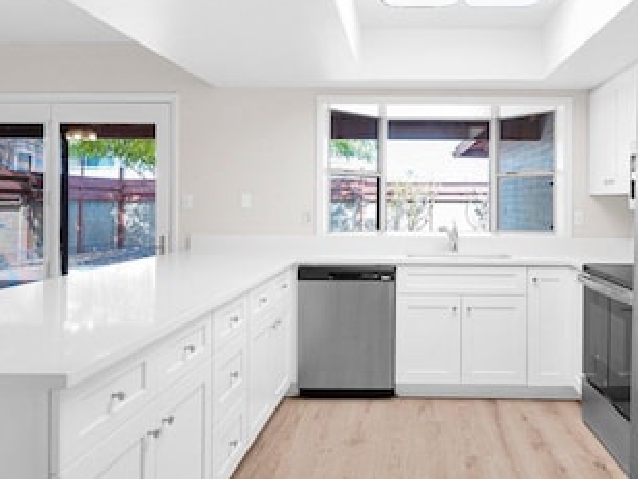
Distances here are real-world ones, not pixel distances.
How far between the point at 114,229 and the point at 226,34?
2.19 meters

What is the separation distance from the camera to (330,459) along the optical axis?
321 centimetres

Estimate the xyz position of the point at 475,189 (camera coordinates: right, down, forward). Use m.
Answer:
(1.19, -0.38, 4.80)

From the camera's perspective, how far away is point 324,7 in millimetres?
2785

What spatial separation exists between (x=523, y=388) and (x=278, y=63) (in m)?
2.52

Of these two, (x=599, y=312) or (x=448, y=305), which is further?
(x=448, y=305)

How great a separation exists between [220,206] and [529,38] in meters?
2.45

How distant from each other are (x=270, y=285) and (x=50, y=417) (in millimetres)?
2178

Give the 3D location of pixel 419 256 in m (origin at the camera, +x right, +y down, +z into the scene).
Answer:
(0.71, 0.11, 4.46)

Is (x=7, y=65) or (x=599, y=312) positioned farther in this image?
(x=7, y=65)

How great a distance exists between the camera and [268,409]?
3.61 meters

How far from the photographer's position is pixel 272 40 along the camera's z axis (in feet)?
11.0

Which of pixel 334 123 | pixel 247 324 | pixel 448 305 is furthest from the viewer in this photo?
pixel 334 123

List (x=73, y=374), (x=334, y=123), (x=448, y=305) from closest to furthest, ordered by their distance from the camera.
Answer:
(x=73, y=374)
(x=448, y=305)
(x=334, y=123)

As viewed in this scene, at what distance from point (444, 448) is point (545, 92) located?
2601 mm

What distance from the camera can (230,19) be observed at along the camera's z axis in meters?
3.00

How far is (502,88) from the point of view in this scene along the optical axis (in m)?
4.45

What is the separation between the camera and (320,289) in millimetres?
4234

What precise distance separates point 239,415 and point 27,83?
3.17 metres

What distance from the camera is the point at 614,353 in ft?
9.70

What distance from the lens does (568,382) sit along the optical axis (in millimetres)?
3987

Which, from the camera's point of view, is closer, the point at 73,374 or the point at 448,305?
the point at 73,374

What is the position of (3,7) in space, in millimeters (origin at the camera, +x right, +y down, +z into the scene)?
(-1811, -1363, 4025)
